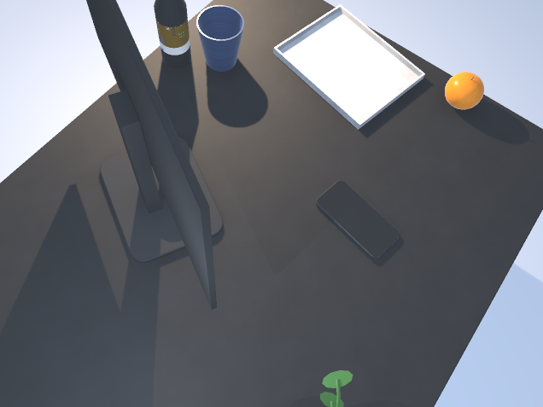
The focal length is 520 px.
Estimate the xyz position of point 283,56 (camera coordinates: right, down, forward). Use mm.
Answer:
(24, -309, 1089)

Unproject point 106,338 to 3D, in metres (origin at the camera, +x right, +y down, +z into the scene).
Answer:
(-0.264, 0.216, 0.827)

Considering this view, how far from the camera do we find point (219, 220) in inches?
36.22

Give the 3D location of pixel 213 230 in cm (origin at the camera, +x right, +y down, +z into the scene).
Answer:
(-10.3, 4.8, 91.1)

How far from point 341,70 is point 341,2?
4.348 feet

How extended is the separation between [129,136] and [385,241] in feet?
1.589

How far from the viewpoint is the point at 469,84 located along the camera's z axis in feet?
3.360

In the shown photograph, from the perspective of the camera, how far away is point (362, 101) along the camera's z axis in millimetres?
1068

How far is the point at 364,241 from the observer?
92.5 cm

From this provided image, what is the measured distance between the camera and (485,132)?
1.061 meters

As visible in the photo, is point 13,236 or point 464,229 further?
point 464,229

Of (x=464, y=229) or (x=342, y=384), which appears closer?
(x=342, y=384)

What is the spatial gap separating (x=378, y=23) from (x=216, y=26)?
4.525ft

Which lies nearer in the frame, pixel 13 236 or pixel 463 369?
pixel 13 236

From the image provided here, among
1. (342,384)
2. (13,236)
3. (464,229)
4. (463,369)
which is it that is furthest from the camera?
(463,369)

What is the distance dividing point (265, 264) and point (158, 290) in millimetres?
187

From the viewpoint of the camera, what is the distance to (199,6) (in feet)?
7.220

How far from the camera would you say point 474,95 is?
102.6cm

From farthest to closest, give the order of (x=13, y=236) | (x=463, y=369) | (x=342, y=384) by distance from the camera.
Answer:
1. (x=463, y=369)
2. (x=13, y=236)
3. (x=342, y=384)

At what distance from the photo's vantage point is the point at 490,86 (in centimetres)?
212.8

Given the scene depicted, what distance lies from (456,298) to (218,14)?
2.306ft

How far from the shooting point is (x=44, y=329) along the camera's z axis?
2.709 ft

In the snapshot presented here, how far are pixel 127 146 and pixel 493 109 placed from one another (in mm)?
771
